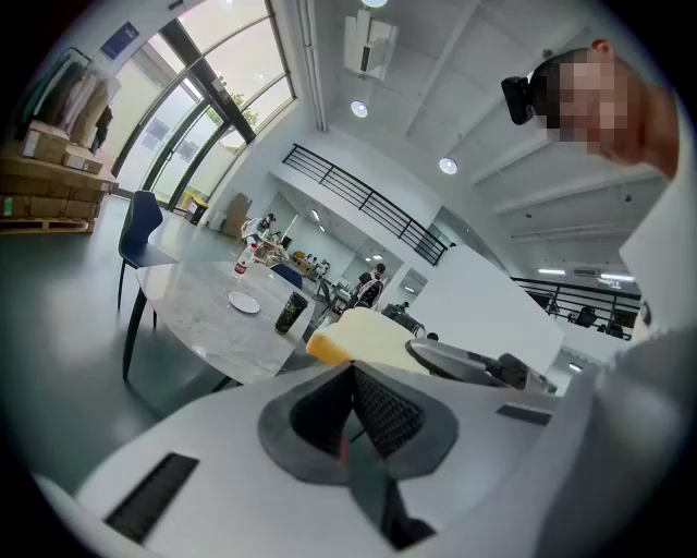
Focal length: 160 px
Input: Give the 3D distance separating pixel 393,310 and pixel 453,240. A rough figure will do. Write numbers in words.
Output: three hundred forty-six centimetres
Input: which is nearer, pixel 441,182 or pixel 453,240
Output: pixel 441,182
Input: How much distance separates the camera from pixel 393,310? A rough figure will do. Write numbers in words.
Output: three hundred ninety-two centimetres
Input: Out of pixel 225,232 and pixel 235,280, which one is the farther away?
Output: pixel 225,232
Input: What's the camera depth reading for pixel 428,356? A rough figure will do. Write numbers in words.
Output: fourteen centimetres
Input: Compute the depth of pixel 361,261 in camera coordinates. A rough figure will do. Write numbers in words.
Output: six hundred sixty-eight centimetres
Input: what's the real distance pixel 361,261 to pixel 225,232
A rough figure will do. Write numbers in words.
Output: four hundred eighty-seven centimetres
